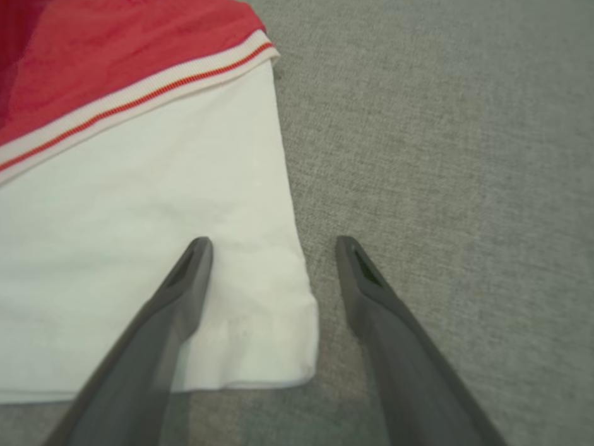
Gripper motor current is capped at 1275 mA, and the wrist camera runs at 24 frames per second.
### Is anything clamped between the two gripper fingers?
No, the fingers are open

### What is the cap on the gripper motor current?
The gripper motor current is capped at 1275 mA.

### How far off is the surface at <546, 242> from whoever took this picture?
10.1 centimetres.

### From where this photo was taken, how far away is the surface at <343, 206>?
10.4 centimetres.

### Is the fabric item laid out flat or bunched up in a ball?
Laid out mostly flat

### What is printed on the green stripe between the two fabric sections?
The stripe is red and white, not green

